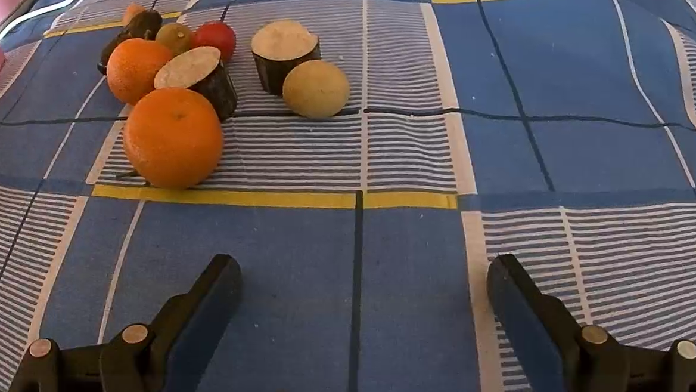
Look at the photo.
To correct an aim that landed on the smaller orange @ (136,70) when the tan round fruit @ (315,88) was the target, which way in the image should it move, right or left?
[a] left
[b] right
-> [b]
Shifting the tan round fruit @ (315,88) which way, left or right in the camera view, would widen the horizontal gap between it and the smaller orange @ (136,70)?
[a] left
[b] right
-> [b]
Which side, right or left, should the arm veer to avoid clipping the greenish fruit @ (175,37)?
[a] right
[b] left
-> [a]
Reading the photo right to left like a line of Arabic text, do you come to the greenish fruit @ (175,37) after or before the photo's centre?
[a] before
[b] after
-> [b]
